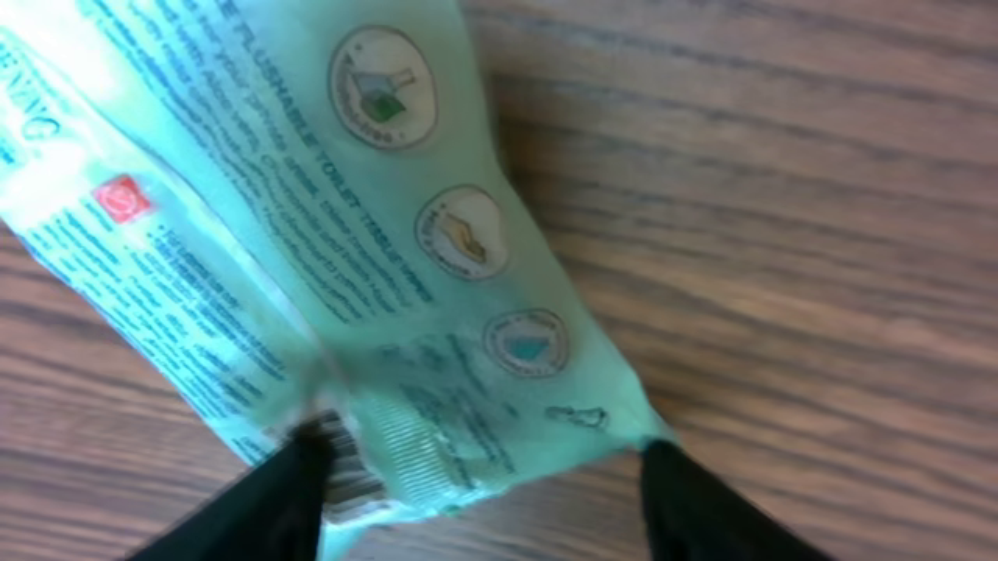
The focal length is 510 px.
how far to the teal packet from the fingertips 6.2cm
